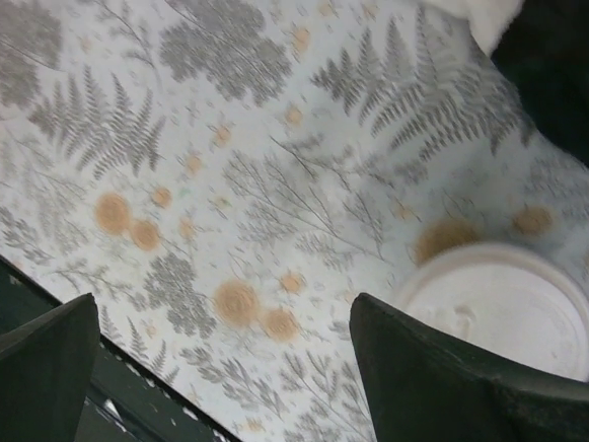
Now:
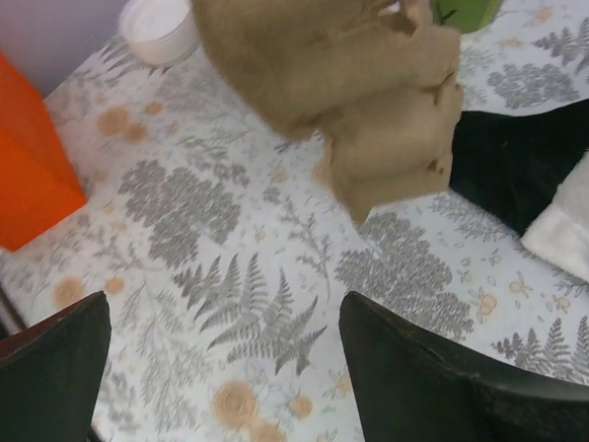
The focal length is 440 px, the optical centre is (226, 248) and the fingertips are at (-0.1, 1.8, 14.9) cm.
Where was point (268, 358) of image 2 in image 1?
[125, 163]
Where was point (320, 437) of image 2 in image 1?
[183, 217]
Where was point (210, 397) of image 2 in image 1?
[92, 215]
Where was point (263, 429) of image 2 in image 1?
[138, 226]
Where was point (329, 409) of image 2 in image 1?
[185, 191]
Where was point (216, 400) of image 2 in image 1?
[97, 215]
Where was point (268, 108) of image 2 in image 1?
out of view
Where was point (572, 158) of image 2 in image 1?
out of view
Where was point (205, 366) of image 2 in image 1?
[80, 190]
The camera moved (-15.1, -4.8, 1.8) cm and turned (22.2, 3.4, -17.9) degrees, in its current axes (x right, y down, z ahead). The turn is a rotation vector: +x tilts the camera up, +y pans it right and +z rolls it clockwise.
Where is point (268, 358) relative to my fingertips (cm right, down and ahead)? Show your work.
Same point in image 1: (125, 163)
Lens distortion: small
Corrected for the turn = (125, 163) rotated by (-22.2, -3.4, 17.9) degrees = (103, 301)
Disparity in x = 103 - 268 = -165 px
Pixels from centre = 103 - 226 = -123 px
Depth = (focal length * move right - pixels from centre * move ahead) / disparity = (440 * (-15.1) - (-123) * 1.8) / (-165) = (-6644 - (-221.4)) / (-165) = -6422.6 / (-165) = 38.9 cm
Right of the camera = (x - centre x) * depth / focal length = (268 - 226) * 38.9 / 440 = 3.7 cm
Down from the camera = (y - centre y) * depth / focal length = (358 - 248) * 38.9 / 440 = 9.7 cm
From the fingertips = (right, down, depth) - fingertips = (3.7, 9.7, 38.9) - (-0.1, 1.8, 14.9) = (3.8, 7.9, 24.0) cm
Between the fingers? no
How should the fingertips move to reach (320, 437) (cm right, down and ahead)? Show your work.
Same point in image 1: (183, 217)
Lens distortion: small
Corrected for the turn = (183, 217) rotated by (-22.2, -3.4, 17.9) degrees = (139, 373)
Disparity in x = 139 - 320 = -181 px
Pixels from centre = 139 - 226 = -87 px
Depth = (focal length * move right - pixels from centre * move ahead) / disparity = (440 * (-15.1) - (-87) * 1.8) / (-181) = (-6644 - (-156.6)) / (-181) = -6487.4 / (-181) = 35.8 cm
Right of the camera ~ 7.8 cm
Down from the camera ~ 15.5 cm
From the fingertips = (right, down, depth) - fingertips = (7.8, 15.5, 35.8) - (-0.1, 1.8, 14.9) = (7.9, 13.7, 20.9) cm
Between the fingers? no
